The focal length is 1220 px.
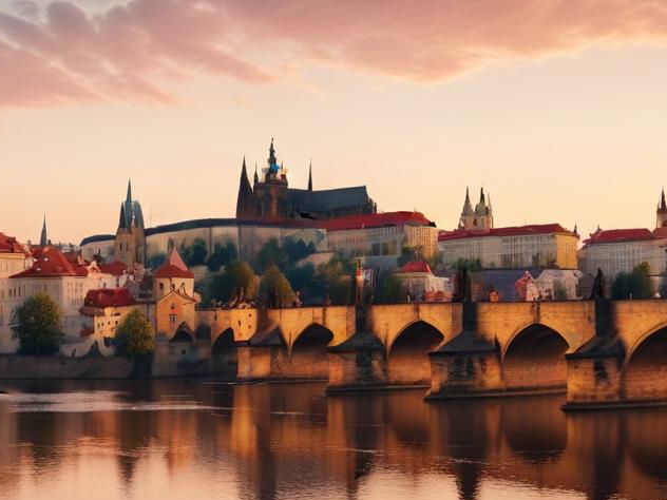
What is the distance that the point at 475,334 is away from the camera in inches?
2246

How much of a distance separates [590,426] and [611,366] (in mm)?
6331

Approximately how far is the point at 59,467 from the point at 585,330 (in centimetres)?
2431

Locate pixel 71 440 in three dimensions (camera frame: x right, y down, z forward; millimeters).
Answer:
(-8916, 6486, 41256)

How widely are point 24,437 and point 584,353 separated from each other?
21.7m

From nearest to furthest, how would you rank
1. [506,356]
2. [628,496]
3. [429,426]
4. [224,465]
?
[628,496] < [224,465] < [429,426] < [506,356]

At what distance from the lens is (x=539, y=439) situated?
3879 cm

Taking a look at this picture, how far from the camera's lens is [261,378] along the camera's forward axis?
77175 millimetres

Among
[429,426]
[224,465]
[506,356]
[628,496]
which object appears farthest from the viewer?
[506,356]

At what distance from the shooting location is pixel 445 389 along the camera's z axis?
54.9 metres

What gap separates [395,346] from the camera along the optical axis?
64.9m

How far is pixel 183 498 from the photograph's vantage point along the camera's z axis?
28029mm

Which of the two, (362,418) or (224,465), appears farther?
(362,418)

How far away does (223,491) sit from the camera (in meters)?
28.9

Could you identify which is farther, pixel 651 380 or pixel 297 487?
pixel 651 380

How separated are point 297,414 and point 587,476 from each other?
23.1 metres

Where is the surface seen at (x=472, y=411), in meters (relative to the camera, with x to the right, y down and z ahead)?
(5.69, 6.64, 49.57)

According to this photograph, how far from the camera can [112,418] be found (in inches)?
1979

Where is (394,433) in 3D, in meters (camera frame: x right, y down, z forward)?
(2.14, 6.45, 42.58)

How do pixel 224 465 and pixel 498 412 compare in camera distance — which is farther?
pixel 498 412

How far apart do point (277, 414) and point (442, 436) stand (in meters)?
12.8

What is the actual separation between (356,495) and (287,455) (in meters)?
8.46

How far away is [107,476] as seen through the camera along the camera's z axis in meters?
32.1
